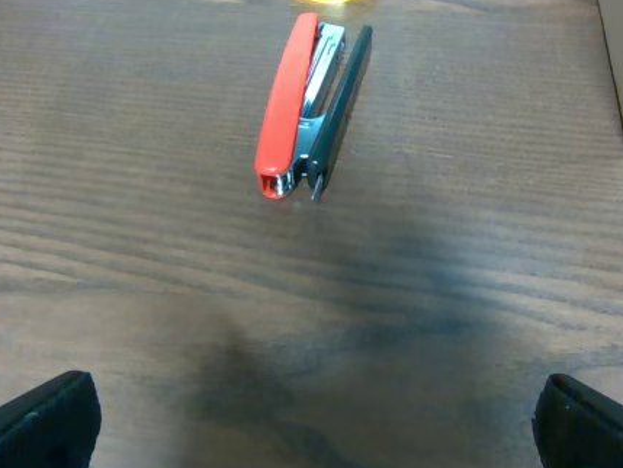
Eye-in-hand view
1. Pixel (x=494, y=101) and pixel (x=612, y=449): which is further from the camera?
Pixel (x=494, y=101).
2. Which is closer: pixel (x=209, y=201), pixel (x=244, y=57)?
Pixel (x=209, y=201).
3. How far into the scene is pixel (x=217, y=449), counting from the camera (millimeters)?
About 164 mm.
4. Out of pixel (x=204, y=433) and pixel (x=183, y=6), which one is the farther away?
Pixel (x=183, y=6).
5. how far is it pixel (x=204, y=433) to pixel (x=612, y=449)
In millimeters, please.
About 132 mm.
